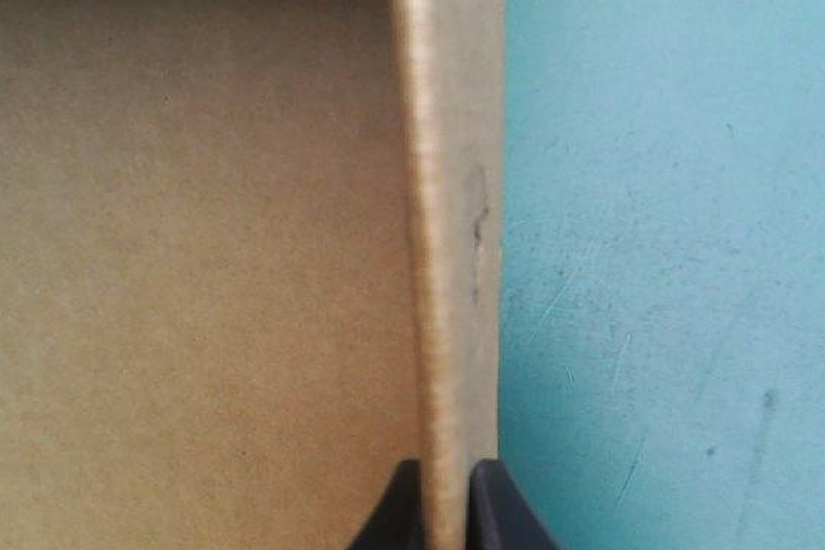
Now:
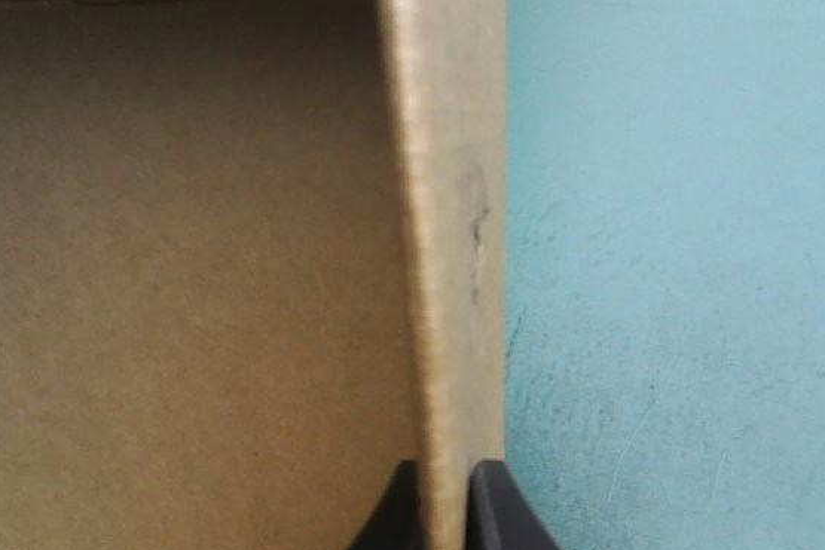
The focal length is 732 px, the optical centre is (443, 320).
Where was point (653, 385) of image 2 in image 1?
[562, 271]
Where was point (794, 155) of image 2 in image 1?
[722, 17]
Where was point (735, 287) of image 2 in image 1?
[650, 165]
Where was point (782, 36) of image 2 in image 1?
out of view
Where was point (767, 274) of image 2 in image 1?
[685, 149]
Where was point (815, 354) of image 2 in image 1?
[729, 230]
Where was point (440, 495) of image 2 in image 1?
moved
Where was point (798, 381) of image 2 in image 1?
[710, 259]
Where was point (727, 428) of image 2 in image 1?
[634, 310]
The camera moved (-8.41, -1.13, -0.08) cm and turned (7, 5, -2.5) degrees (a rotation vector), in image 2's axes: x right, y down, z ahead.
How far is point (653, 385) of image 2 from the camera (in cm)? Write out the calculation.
In image 1: (562, 271)
Lens distortion: small
Corrected for the turn = (562, 271) rotated by (-7, -5, 2.5) degrees = (497, 364)
Disparity in x = 497 − 653 = -156 px
Pixels from centre = 497 − 443 = 54 px
Depth = (focal length × move right − pixels from centre × move ahead) / disparity = (732 × (-8.41) − 54 × (-0.08)) / (-156) = (-6156.12 − (-4.32)) / (-156) = -6151.8 / (-156) = 39.4 cm
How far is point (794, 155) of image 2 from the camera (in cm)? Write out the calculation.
In image 1: (722, 17)
Lens distortion: small
Corrected for the turn = (722, 17) rotated by (-7, -5, 2.5) degrees = (652, 134)
Disparity in x = 652 − 794 = -142 px
Pixels from centre = 652 − 443 = 209 px
Depth = (focal length × move right − pixels from centre × move ahead) / disparity = (732 × (-8.41) − 209 × (-0.08)) / (-142) = (-6156.12 − (-16.72)) / (-142) = -6139.4 / (-142) = 43.2 cm
